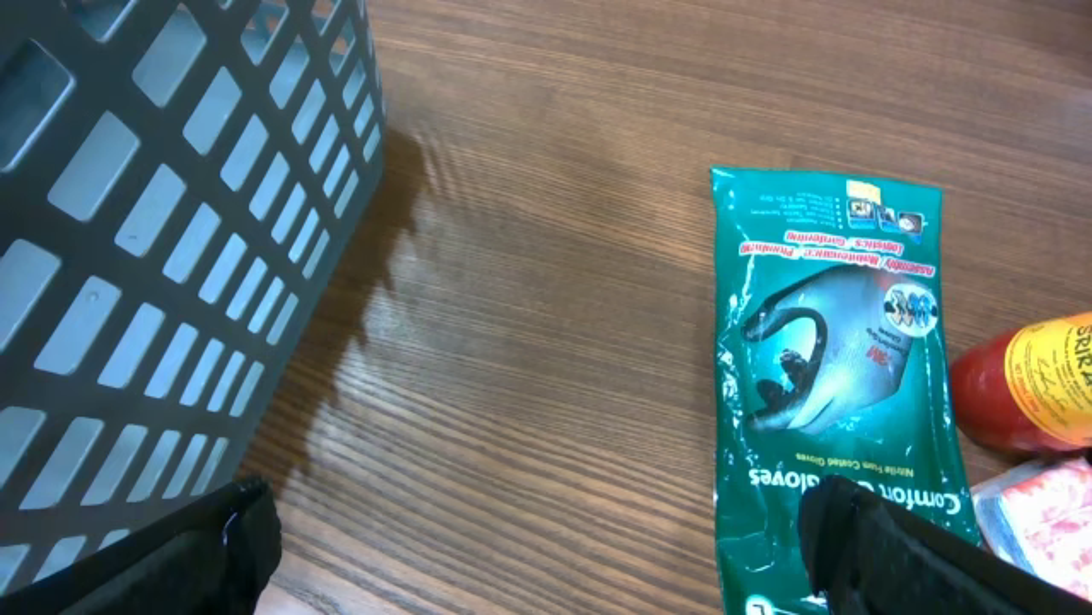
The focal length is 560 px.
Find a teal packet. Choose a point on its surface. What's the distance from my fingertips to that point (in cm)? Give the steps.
Where the fingertips would meet: pixel (542, 506), depth ~ 9.5 cm
Teal packet: pixel (831, 364), depth ~ 29.8 cm
Ahead = object depth - fingertip depth = 29.8 - 9.5 = 20.3 cm
Right of the fingertips ~ 15.5 cm
Down from the fingertips ~ -0.4 cm
Total distance = sqrt(ahead**2 + right**2 + down**2) = sqrt(20.3**2 + 15.5**2 + (-0.4)**2) = 25.5 cm
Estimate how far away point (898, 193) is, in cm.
33.4
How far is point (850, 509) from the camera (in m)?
0.086
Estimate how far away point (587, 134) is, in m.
0.365
